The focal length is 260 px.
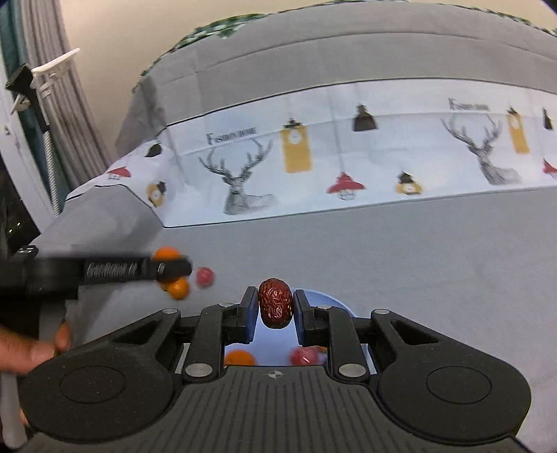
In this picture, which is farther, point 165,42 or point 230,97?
point 165,42

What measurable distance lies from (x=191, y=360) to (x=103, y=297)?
458 millimetres

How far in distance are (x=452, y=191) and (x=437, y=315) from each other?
0.31 meters

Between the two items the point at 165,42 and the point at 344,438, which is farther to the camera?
the point at 165,42

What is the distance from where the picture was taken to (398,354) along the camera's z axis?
6.1cm

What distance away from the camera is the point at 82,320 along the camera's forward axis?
342 millimetres

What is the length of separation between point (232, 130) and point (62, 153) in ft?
2.13

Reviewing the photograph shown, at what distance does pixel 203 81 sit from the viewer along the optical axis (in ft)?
1.88

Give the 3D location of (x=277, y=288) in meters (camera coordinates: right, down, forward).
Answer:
(0.002, 0.029, 0.140)

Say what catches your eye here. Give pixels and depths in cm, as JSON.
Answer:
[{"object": "red fruit", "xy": [303, 355], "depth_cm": 25.3}, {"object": "wrinkled dark red date", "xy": [274, 302], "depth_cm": 13.2}]

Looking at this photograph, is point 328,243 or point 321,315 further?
point 328,243

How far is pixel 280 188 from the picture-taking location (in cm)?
58.2

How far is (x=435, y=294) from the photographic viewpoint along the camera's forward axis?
11.48 inches

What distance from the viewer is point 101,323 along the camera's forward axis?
377 millimetres

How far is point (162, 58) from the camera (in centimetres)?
58.7

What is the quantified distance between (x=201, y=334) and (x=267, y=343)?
0.25 m

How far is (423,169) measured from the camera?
19.75 inches

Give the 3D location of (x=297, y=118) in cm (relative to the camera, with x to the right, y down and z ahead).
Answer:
(5.1, -26.6, 56.6)
